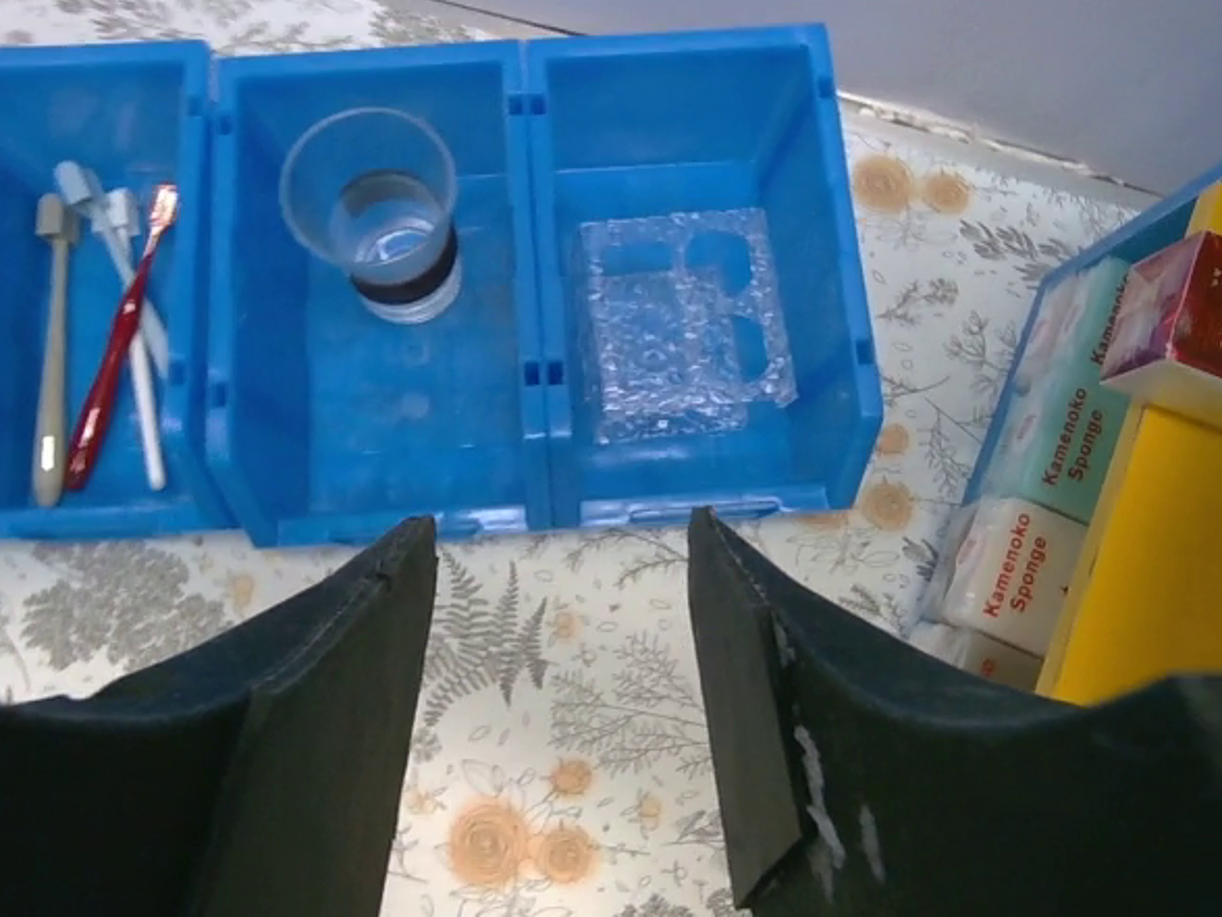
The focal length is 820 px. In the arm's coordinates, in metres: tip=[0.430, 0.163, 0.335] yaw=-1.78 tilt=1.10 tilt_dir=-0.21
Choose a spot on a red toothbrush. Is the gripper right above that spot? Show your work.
Red toothbrush: pixel (94, 418)
Where the gripper would land: (567, 587)
Error right in the picture ≈ -0.269 m
Error up in the picture ≈ 0.090 m
Picture right, in the arm's axes = (cos(yaw), sin(yaw)) = (cos(-1.78), sin(-1.78)) = (-0.208, -0.978)
Picture up, in the arm's axes = (-sin(yaw), cos(yaw)) = (0.978, -0.208)
Move = error right × picture right + error up × picture up = -0.269 × (-0.208, -0.978) + 0.090 × (0.978, -0.208) = (0.144, 0.244) m
New position = tip + move = (0.430, 0.163) + (0.144, 0.244) = (0.574, 0.407) m
Length of the move = √(0.144² + 0.244²) = 0.283 m
Lined up (within 0.02 m)? 0.283 ≥ 0.02, so no
